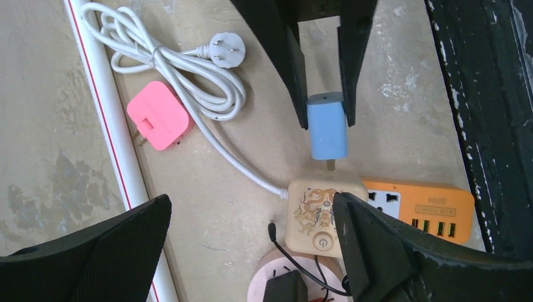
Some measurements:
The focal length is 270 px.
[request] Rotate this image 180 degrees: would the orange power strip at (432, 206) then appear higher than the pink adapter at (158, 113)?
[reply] Yes
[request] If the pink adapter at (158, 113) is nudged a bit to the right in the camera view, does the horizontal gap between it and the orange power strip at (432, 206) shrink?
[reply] Yes
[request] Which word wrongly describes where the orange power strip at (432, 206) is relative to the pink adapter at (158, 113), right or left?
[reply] Left
